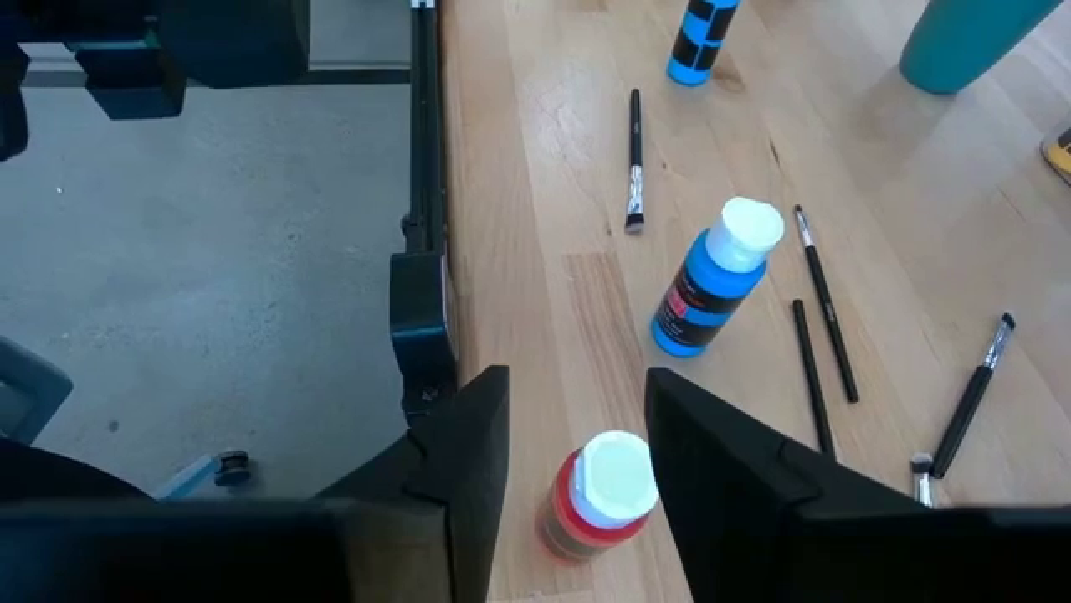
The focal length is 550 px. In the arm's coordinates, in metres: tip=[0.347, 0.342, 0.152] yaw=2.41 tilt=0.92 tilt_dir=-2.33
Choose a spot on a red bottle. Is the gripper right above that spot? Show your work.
Red bottle: pixel (599, 493)
Where the gripper would land: (552, 498)
Gap right in the picture ≈ 0.012 m
Gap up in the picture ≈ -0.005 m
Picture right, in the arm's axes = (cos(yaw), sin(yaw)) = (cos(2.41), sin(2.41)) = (-0.744, 0.668)
Picture up, in the arm's axes = (-sin(yaw), cos(yaw)) = (-0.668, -0.744)
Move = gap right × picture right + gap up × picture up = 0.012 × (-0.744, 0.668) + (-0.005) × (-0.668, -0.744) = (-0.006, 0.012) m
Target = tip + move = (0.347, 0.342) + (-0.006, 0.012) = (0.341, 0.354) m
Length of the move = √((-0.006)² + 0.012²) = 0.013 m
Lined up (within 0.02 m)? 0.013 < 0.02, so yes
